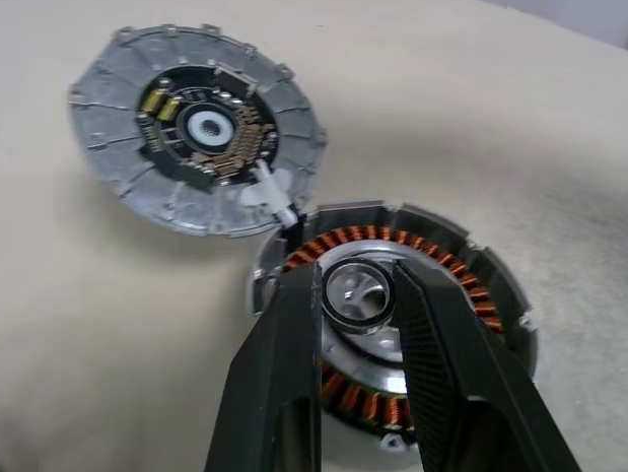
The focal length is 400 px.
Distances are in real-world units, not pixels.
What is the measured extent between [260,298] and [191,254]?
0.178 feet

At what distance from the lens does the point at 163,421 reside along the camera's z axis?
0.379ft

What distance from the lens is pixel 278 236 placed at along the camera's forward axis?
0.137 metres

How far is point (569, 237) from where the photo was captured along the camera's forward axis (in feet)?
0.647

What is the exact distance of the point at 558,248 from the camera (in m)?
0.190

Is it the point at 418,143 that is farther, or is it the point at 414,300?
the point at 418,143

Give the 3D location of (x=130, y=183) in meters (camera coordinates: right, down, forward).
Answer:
(-0.057, -0.016, 0.124)

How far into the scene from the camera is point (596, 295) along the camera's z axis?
17.2 cm

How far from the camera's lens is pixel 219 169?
0.466 ft

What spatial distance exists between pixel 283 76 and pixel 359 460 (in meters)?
0.143

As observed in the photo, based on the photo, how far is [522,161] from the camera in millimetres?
238

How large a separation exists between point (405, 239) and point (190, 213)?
77mm

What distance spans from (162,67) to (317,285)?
113 millimetres

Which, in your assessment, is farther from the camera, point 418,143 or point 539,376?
point 418,143

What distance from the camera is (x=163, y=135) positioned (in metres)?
0.139

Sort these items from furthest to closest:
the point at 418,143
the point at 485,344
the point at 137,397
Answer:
the point at 418,143, the point at 137,397, the point at 485,344

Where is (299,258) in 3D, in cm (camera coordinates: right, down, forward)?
(-0.5, 0.8, 13.9)

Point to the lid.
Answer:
[197, 145]
